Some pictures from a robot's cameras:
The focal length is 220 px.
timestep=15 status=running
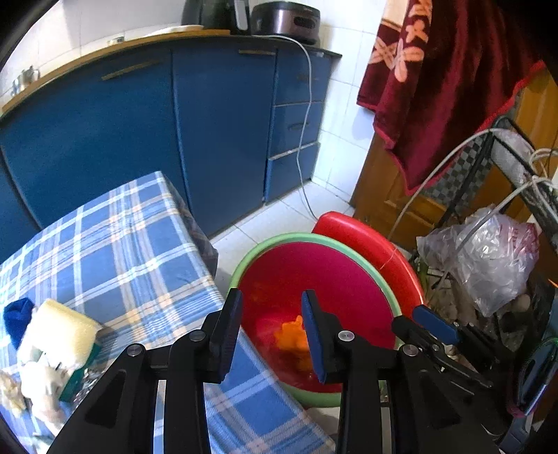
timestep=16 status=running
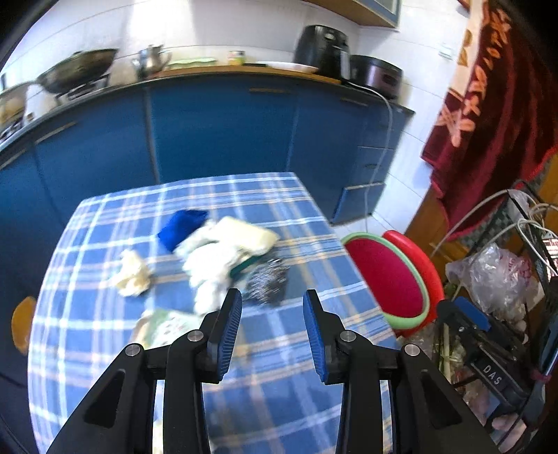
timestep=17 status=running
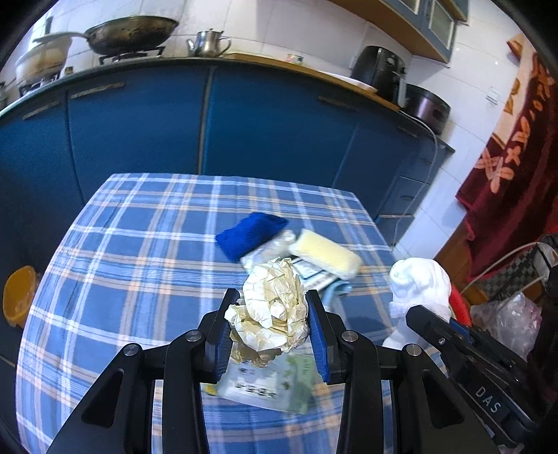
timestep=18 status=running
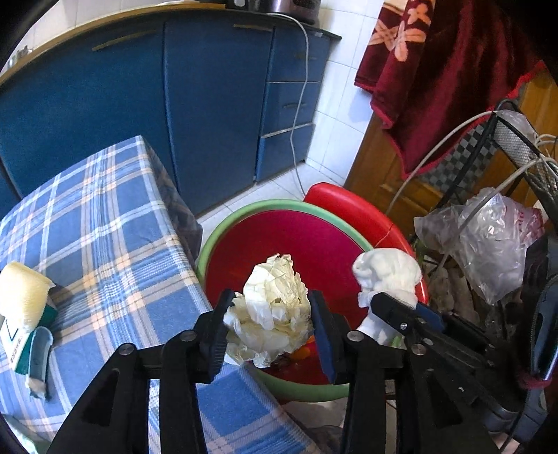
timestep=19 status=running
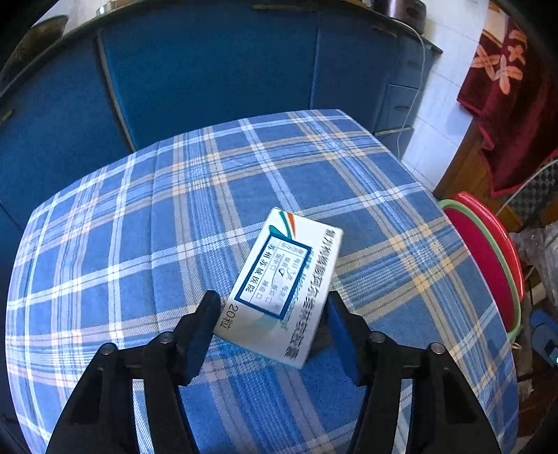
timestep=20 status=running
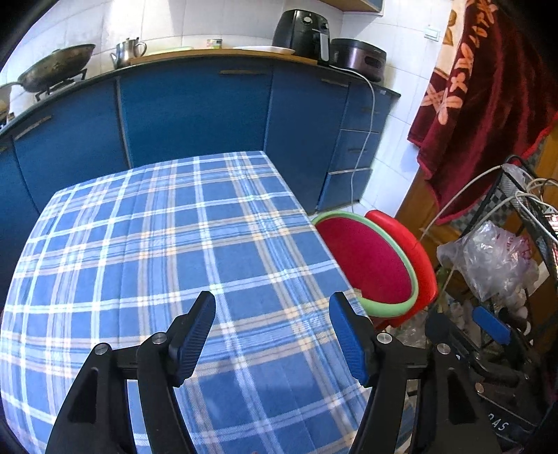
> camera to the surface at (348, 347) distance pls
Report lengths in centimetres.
8.3
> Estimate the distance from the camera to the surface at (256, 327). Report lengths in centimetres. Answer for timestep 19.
10.3
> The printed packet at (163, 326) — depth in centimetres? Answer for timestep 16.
19.8
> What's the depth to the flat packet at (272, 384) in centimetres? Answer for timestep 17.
14.5
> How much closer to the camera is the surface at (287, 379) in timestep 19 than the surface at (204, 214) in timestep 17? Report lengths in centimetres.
21.3
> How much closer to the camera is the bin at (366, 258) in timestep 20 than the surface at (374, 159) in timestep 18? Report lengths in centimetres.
33.7
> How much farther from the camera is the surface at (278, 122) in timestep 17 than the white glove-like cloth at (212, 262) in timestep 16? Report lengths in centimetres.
28.1
